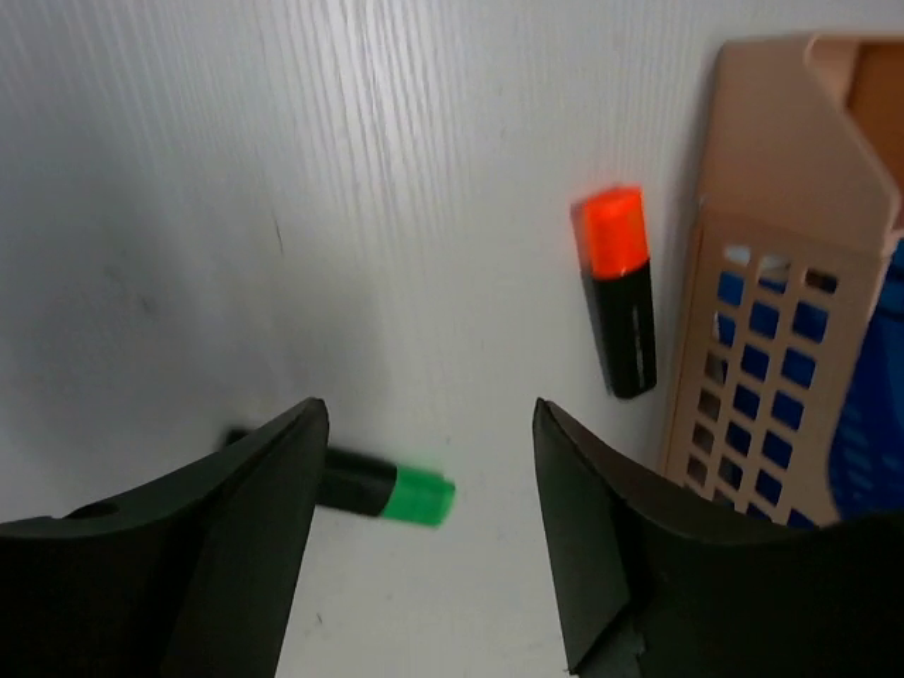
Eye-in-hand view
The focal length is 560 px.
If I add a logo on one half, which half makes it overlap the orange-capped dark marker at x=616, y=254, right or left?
right
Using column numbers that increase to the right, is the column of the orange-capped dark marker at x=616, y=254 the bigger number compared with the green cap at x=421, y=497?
yes
